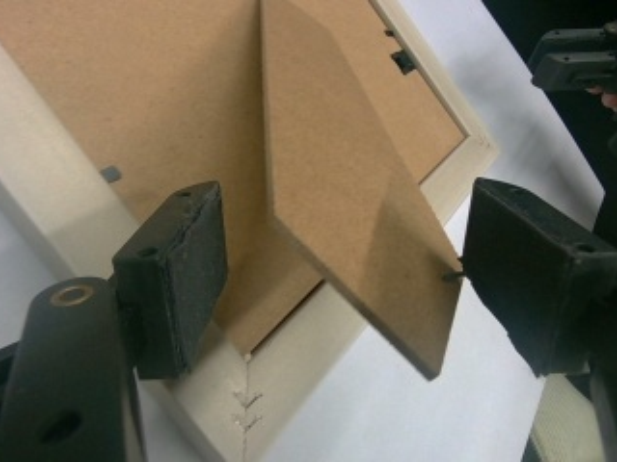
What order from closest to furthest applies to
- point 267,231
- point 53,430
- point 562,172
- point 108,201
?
point 53,430 → point 108,201 → point 267,231 → point 562,172

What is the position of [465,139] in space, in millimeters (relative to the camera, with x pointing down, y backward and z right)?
(-57, -258, 98)

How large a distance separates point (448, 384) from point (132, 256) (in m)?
0.18

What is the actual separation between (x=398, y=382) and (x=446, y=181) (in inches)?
4.37

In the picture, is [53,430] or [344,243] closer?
[53,430]

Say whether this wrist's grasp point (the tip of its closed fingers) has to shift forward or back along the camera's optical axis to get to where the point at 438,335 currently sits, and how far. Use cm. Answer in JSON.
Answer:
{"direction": "back", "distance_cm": 1.8}

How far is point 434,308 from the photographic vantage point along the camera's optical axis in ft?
0.31

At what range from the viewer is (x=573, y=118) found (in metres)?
0.44

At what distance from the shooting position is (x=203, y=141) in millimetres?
156

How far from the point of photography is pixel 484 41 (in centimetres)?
37.5

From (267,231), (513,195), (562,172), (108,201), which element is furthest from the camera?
(562,172)

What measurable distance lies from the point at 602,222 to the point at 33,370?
18.75 inches

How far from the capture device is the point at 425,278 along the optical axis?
0.10 metres

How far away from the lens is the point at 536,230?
0.262 feet

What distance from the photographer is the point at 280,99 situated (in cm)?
11.5

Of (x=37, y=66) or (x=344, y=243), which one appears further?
(x=37, y=66)

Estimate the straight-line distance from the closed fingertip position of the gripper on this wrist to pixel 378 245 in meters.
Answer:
0.02

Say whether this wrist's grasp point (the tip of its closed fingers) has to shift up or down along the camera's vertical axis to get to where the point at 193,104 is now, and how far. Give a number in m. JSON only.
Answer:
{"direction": "up", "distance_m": 0.043}

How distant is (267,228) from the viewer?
159 millimetres

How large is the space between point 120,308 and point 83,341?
1.1 centimetres

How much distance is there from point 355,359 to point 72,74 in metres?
0.15

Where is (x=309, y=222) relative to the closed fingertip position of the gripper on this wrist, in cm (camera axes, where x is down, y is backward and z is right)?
(0.3, 2.4, -0.8)

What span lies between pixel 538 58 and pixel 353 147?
0.674 ft

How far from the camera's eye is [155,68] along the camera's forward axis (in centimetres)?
15.4

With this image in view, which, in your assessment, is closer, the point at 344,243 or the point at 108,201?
the point at 344,243

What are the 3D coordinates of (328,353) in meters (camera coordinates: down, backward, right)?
(0.044, -0.149, 0.007)

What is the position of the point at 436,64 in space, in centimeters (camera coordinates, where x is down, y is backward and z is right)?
(-10.8, -26.8, 8.3)
